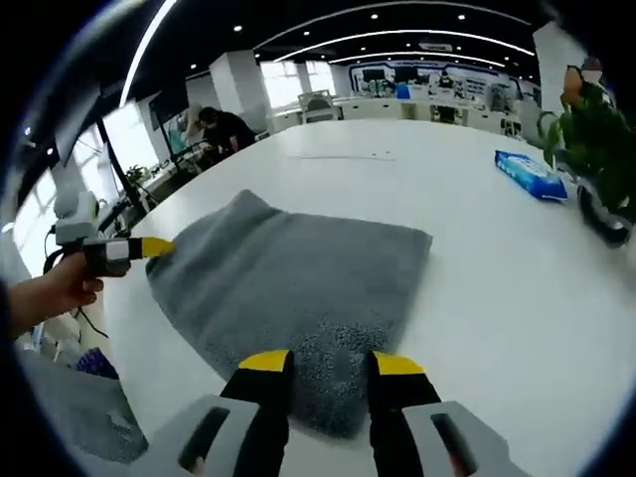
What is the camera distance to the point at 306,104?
2.273 meters

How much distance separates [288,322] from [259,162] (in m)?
0.555

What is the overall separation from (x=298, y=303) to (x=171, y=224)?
433 mm

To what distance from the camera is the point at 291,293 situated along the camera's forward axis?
0.151 metres

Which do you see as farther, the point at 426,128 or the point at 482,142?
the point at 426,128

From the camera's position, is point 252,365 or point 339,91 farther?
point 339,91

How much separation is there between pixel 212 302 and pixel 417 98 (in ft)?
10.379

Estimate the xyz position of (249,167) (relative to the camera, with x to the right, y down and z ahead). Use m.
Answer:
(-0.224, -0.252, 0.543)

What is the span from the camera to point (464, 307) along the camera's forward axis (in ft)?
0.458

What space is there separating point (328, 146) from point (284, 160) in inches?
5.06

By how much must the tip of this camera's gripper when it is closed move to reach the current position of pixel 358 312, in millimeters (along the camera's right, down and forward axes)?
(8, -18, 2)

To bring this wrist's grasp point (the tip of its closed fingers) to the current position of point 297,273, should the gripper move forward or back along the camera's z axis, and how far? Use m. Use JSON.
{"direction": "forward", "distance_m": 0.037}

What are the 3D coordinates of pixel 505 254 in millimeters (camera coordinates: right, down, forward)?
(189, 1, 164)

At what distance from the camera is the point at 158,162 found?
2551mm

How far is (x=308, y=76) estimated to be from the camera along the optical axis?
3859 mm

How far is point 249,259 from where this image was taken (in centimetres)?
19.4

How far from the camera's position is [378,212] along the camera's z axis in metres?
0.254

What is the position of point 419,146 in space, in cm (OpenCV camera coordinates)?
(23.0, -26.9, 43.7)

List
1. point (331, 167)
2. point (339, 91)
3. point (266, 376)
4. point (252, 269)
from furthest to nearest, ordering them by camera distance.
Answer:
point (339, 91) → point (331, 167) → point (252, 269) → point (266, 376)

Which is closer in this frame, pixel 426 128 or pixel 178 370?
pixel 178 370

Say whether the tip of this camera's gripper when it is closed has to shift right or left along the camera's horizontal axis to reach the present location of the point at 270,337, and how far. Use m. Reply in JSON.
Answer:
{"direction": "left", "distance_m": 0.049}

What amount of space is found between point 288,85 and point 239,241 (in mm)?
5386

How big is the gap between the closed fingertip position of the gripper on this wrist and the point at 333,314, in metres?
0.019

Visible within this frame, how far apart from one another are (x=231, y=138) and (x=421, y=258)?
7.170 ft

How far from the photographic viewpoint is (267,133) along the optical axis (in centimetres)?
192.8

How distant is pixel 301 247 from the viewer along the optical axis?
18.8cm

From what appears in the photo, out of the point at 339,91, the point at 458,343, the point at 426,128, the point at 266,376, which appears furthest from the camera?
the point at 339,91
